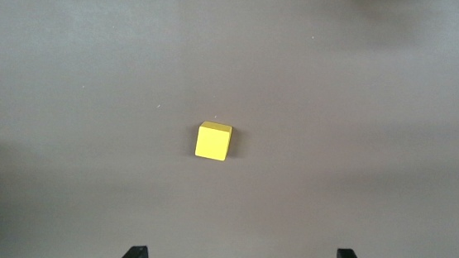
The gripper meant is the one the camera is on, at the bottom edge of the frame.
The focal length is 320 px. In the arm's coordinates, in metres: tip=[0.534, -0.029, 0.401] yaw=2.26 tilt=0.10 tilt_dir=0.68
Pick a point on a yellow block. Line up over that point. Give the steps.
Yellow block: at (213, 135)
Where the gripper would land: (258, 125)
Error right in the picture: about -0.070 m
Error up in the picture: about -0.007 m
Picture right, in the arm's axes = (cos(yaw), sin(yaw)) = (cos(2.26), sin(2.26)) = (-0.636, 0.772)
Picture up, in the arm's axes = (-sin(yaw), cos(yaw)) = (-0.772, -0.636)
Move = error right * picture right + error up * picture up = -0.070 * (-0.636, 0.772) + (-0.007) * (-0.772, -0.636) = (0.050, -0.050) m
New position = tip + move = (0.534, -0.029) + (0.050, -0.050) = (0.584, -0.079) m
Distance to move = sqrt(0.050^2 + (-0.050)^2) = 0.071 m
Lined up already (within 0.02 m)? 0.071 >= 0.02, so no
